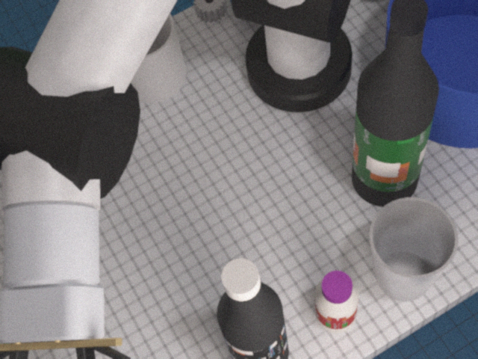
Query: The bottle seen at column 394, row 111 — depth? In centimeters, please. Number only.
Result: 73.2
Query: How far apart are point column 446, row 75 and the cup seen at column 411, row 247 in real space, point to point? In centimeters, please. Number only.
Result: 23.5
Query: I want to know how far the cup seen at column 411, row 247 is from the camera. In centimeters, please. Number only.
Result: 86.3
